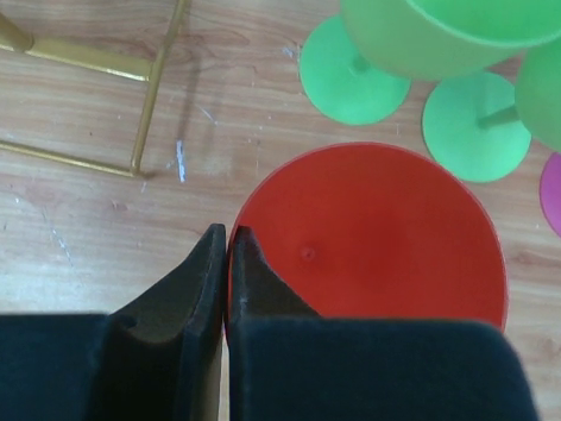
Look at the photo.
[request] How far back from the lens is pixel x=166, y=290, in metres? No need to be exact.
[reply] approx. 0.09 metres
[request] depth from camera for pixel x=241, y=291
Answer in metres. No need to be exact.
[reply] approx. 0.09 metres
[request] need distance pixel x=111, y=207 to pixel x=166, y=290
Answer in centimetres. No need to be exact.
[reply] approx. 21 centimetres
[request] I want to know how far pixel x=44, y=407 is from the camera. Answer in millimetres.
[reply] approx. 29 millimetres
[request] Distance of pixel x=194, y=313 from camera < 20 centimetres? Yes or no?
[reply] yes
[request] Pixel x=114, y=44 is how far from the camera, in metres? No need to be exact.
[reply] approx. 0.28 metres
